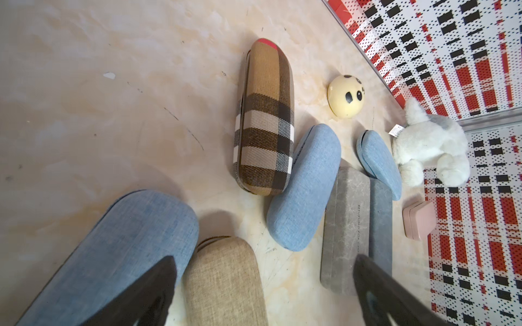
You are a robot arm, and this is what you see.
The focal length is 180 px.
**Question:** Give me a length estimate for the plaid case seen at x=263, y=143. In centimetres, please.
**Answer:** I'd say 15.3 cm.

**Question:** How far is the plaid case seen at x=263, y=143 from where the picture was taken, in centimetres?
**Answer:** 17.0 cm.

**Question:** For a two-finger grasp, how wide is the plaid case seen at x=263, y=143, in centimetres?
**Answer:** The plaid case seen at x=263, y=143: about 5.9 cm.

